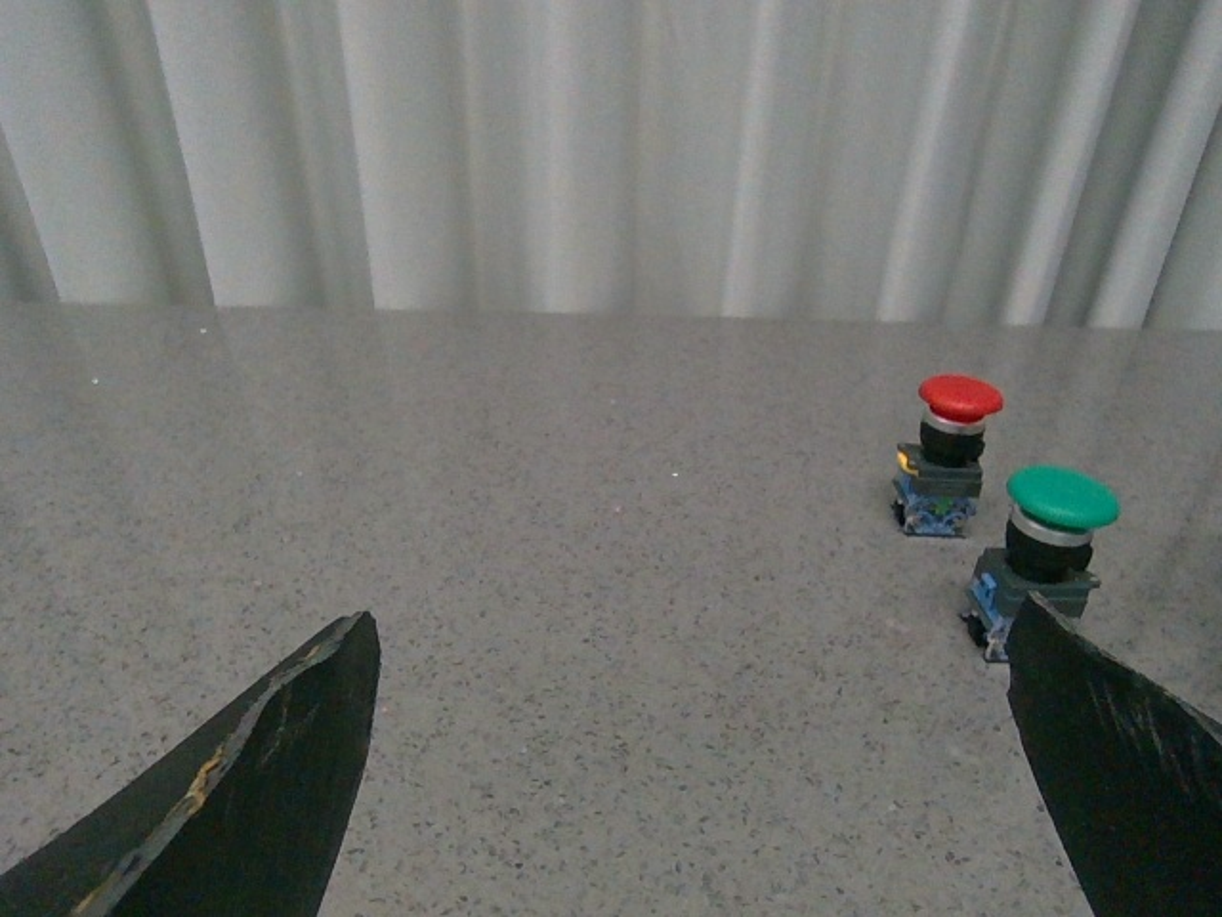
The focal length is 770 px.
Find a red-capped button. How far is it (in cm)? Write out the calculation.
Pixel: (961, 400)
Edges: (923, 399), (1001, 399)
Apparent size = 1001 - 923 = 78 px
Real size ~ 3.6 cm
Distance = focal length * real size / apparent size = 770 * 3.6 / 78 = 35.5 cm
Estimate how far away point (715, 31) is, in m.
0.592
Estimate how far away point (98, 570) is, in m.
0.357
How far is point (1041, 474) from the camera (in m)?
0.304
